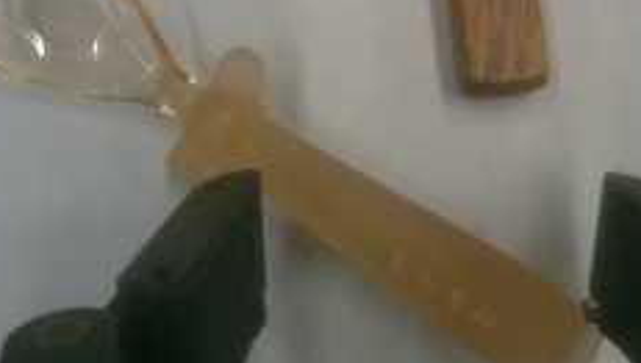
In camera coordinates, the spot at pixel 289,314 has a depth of 114 mm.
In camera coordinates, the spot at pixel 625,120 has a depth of 110 mm.
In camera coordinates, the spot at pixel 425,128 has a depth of 112 mm.
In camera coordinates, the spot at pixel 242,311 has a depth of 81 mm.
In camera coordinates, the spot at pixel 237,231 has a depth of 79 mm.
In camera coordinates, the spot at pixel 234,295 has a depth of 79 mm.
